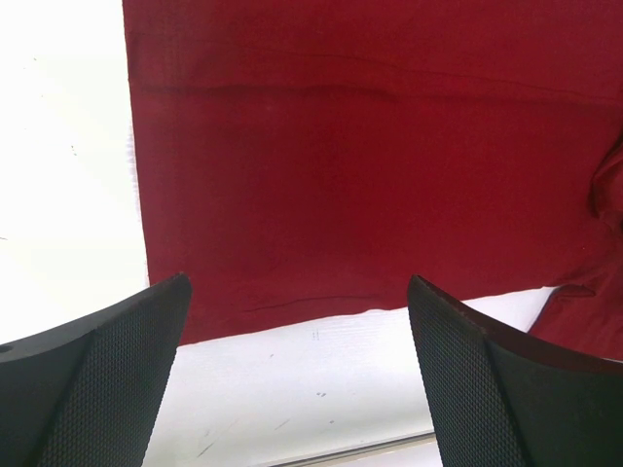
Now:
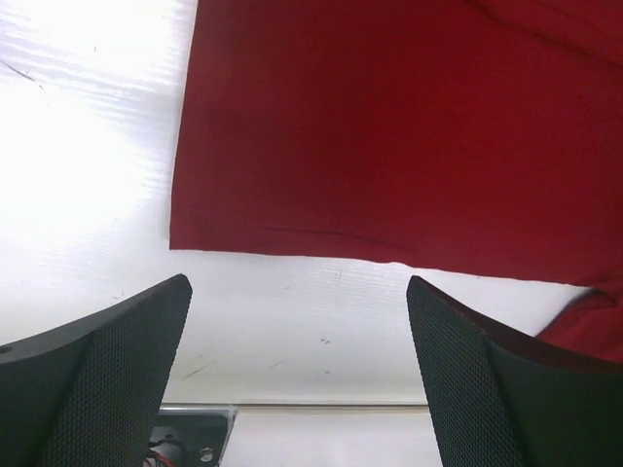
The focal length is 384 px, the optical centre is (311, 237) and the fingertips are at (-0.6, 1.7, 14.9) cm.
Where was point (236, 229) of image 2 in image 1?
[216, 319]
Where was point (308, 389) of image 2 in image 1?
[318, 442]
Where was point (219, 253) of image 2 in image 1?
[206, 342]
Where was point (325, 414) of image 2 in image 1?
[340, 462]
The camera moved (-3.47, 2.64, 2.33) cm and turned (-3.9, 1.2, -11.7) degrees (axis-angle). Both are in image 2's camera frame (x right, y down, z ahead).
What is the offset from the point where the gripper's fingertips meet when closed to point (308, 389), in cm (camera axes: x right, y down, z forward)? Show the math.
Same point in image 1: (318, 442)
Lens distortion: small
Without the rotation = (318, 442) rotated by (3.9, -1.2, 11.7) degrees = (272, 406)
Disparity in x = 272 - 308 = -36 px
Pixels from centre = 272 - 311 = -39 px
Depth = (focal length · move right - pixels from centre · move ahead) / disparity = (384 · (-3.47) - (-39) · 2.33) / (-36) = (-1332.48 - (-90.87)) / (-36) = -1241.61 / (-36) = 34.5 cm
Right of the camera ≈ -0.3 cm
Down from the camera ≈ 13.8 cm
Offset = (right, down, depth) - fingertips = (-0.3, 13.8, 34.5) - (-0.6, 1.7, 14.9) = (0.3, 12.1, 19.6) cm
Between the fingers? no
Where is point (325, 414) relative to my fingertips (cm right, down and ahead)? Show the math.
Same point in image 1: (340, 462)
Lens distortion: small
Without the rotation = (340, 462) rotated by (3.9, -1.2, 11.7) degrees = (289, 429)
Disparity in x = 289 - 325 = -36 px
Pixels from centre = 289 - 311 = -22 px
Depth = (focal length · move right - pixels from centre · move ahead) / disparity = (384 · (-3.47) - (-22) · 2.33) / (-36) = (-1332.48 - (-51.26)) / (-36) = -1281.22 / (-36) = 35.6 cm
Right of the camera ≈ 1.3 cm
Down from the camera ≈ 16.6 cm
Offset = (right, down, depth) - fingertips = (1.3, 16.6, 35.6) - (-0.6, 1.7, 14.9) = (1.9, 14.9, 20.7) cm
Between the fingers? no
